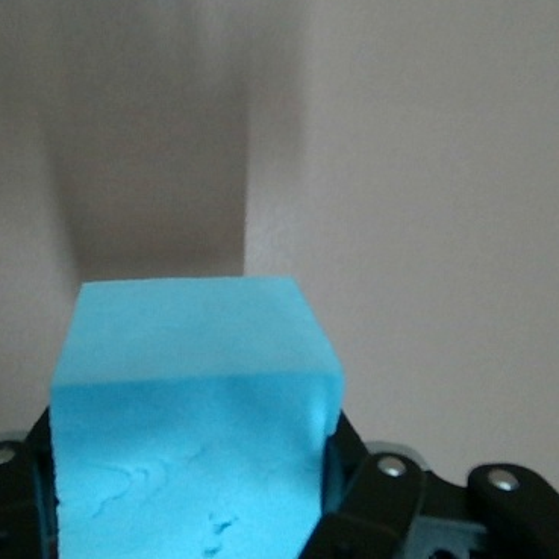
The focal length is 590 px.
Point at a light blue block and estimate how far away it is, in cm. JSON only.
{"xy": [196, 396], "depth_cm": 11.6}
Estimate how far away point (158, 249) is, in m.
0.220
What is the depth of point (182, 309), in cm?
14.7
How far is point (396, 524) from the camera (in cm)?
9.7
